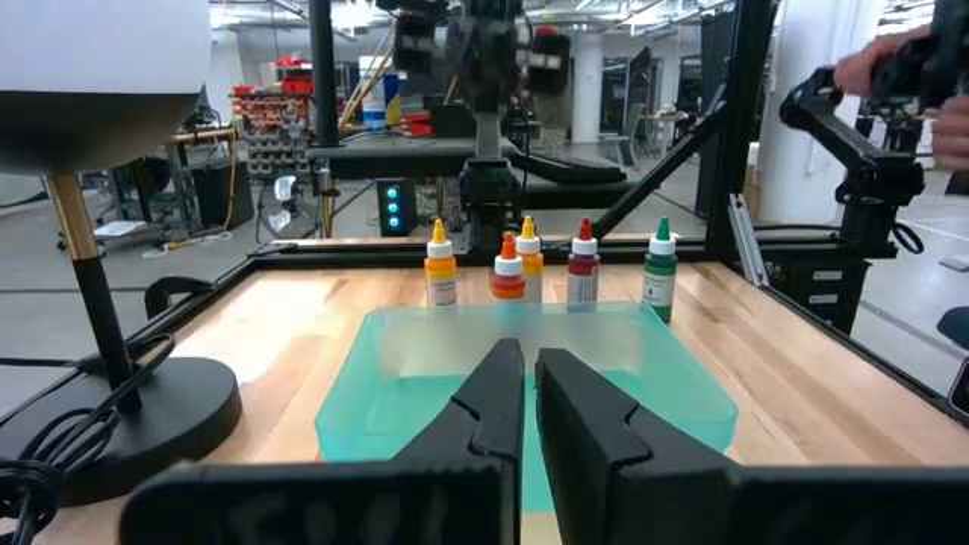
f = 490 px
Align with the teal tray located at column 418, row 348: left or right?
left
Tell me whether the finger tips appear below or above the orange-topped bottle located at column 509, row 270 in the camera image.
Below.
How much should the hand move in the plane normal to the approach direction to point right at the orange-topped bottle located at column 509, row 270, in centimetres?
1.0 to the right and 11.2 down
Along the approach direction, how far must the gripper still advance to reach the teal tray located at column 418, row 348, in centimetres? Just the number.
32.1
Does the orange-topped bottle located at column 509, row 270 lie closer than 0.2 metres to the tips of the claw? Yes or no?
No.
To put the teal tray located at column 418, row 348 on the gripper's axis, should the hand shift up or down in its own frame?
down
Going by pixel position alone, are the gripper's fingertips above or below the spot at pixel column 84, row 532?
Above.
